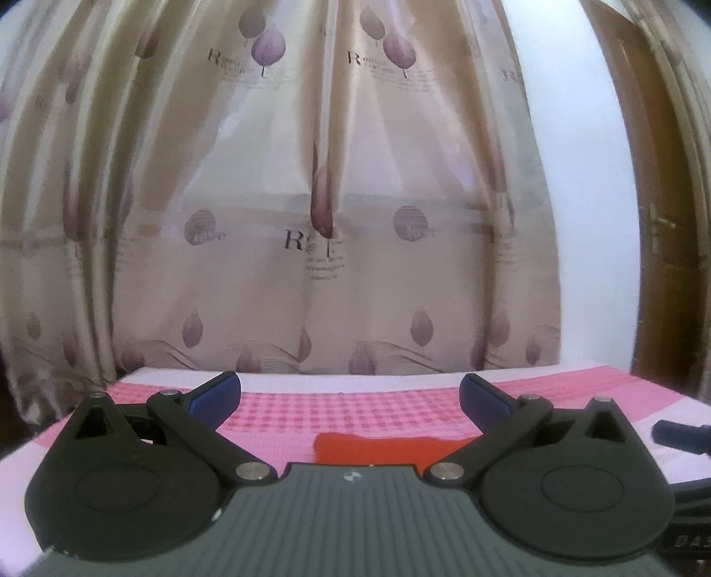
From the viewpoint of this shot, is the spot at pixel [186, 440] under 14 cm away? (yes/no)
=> Yes.
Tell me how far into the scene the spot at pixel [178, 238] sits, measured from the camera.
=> 60.0 cm.
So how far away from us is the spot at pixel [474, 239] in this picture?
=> 69.2 cm.
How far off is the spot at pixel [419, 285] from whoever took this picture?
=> 69.1 cm.
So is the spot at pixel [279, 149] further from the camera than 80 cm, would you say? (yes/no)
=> No.
